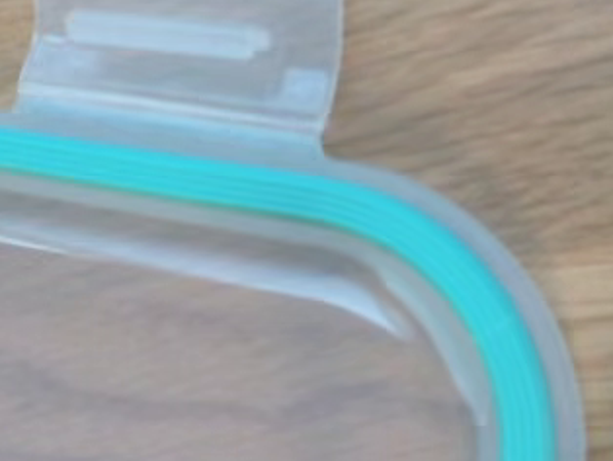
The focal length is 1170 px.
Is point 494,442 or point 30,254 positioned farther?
point 30,254

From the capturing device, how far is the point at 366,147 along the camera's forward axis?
6.36 inches

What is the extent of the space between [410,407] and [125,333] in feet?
0.14

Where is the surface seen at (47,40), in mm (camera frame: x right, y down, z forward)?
(-39, -29, 174)

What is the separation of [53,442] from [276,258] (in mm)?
46

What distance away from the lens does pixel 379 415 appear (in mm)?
161

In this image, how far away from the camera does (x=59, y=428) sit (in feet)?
0.58

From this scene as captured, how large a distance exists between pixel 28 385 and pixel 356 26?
7.4 centimetres

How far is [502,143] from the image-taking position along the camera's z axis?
0.16 metres

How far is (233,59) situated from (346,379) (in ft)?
0.15

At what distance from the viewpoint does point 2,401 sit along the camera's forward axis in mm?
181

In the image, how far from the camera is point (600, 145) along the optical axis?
0.15 m

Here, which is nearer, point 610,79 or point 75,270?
point 610,79

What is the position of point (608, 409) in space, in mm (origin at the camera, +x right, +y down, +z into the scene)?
(37, 22, 152)

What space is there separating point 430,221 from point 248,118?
0.03m

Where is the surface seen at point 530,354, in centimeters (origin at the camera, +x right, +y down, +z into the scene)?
(2.8, 1.6, 15.4)

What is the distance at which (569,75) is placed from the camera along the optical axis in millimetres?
153

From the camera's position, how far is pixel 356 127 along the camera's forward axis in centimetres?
16.2

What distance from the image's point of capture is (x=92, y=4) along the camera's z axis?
17.1 centimetres
